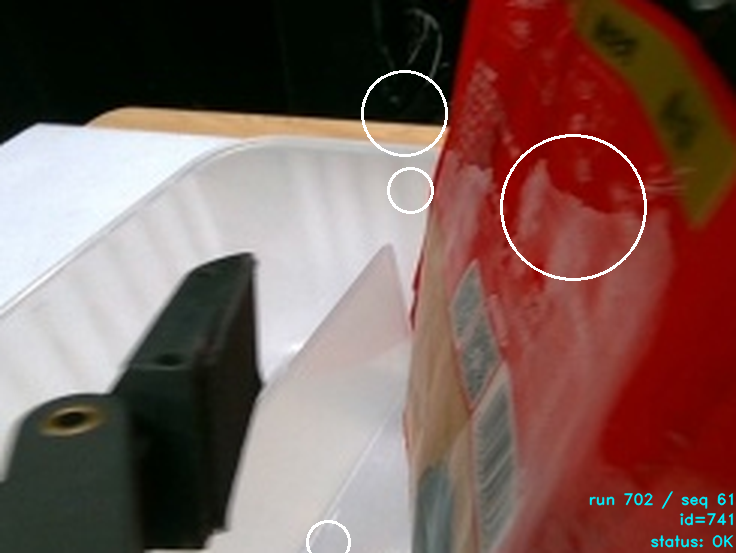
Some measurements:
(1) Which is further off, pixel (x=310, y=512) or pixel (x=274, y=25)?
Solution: Pixel (x=274, y=25)
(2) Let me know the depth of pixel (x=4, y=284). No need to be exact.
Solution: 0.34 metres
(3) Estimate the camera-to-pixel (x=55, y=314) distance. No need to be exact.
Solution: 0.18 metres
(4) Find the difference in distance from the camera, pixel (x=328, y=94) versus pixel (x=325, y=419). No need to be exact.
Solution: 1.35 metres
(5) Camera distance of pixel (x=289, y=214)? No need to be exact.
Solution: 0.23 metres
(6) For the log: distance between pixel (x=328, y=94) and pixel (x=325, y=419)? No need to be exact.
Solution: 1.43 metres
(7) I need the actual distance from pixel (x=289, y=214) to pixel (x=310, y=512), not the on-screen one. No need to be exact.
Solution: 0.10 metres
